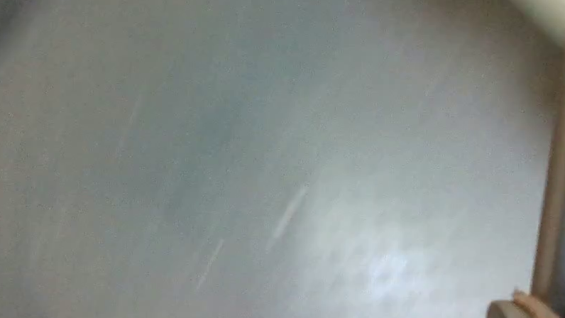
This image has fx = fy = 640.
Input: How far does the camera sit from the point at x=184, y=35?
Output: 0.272 m
Input: Tell me if the point at x=106, y=220 is beyond 0.5 m from the camera.
Output: no
Input: distance from the point at x=310, y=21 to the point at x=412, y=265?
Output: 0.112 m
Input: What is the depth value of the point at x=144, y=275?
Output: 0.262 m
